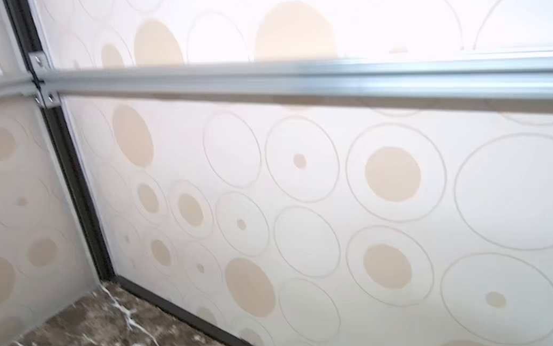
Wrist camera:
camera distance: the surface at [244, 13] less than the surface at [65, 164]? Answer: Yes
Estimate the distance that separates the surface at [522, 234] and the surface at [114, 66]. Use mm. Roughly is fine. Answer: 579 mm
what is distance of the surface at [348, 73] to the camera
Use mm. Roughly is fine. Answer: 342 mm
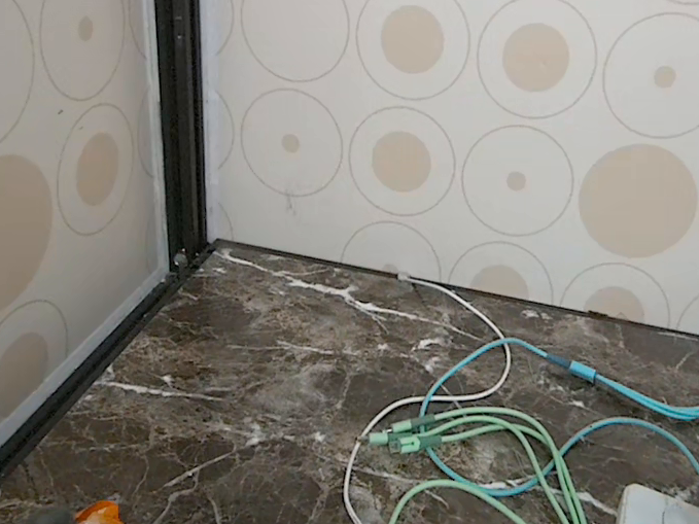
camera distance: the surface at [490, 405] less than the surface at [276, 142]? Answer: Yes
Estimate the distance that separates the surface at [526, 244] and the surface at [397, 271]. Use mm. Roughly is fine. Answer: 133 mm
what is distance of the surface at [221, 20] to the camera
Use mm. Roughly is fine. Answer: 641 mm
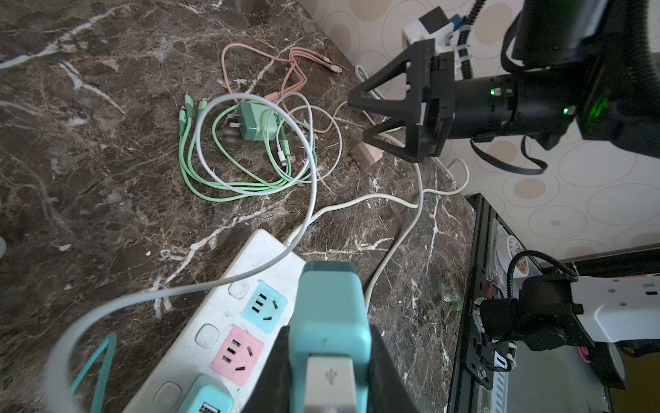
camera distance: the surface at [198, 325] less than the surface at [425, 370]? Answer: Yes
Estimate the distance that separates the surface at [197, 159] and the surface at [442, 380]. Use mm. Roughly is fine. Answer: 443 mm
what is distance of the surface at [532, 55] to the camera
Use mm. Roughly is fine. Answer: 195 mm
